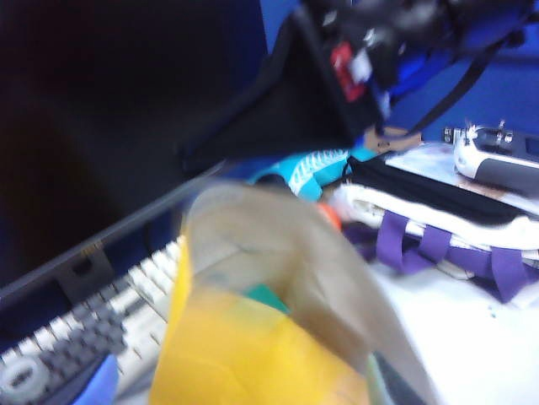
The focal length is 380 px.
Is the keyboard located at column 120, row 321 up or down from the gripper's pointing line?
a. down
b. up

a.

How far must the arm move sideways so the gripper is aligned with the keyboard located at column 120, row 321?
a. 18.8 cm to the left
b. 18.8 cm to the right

a.

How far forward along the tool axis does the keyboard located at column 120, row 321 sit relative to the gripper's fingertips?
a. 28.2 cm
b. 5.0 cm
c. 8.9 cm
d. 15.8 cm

a.

